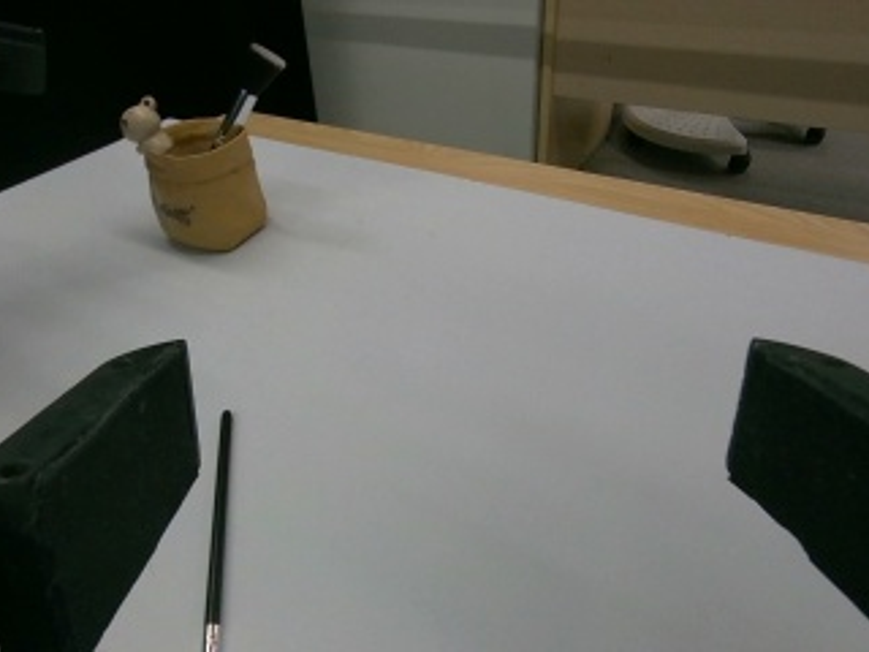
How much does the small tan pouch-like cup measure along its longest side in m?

0.104

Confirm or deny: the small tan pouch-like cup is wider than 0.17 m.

no

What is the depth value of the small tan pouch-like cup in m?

0.412

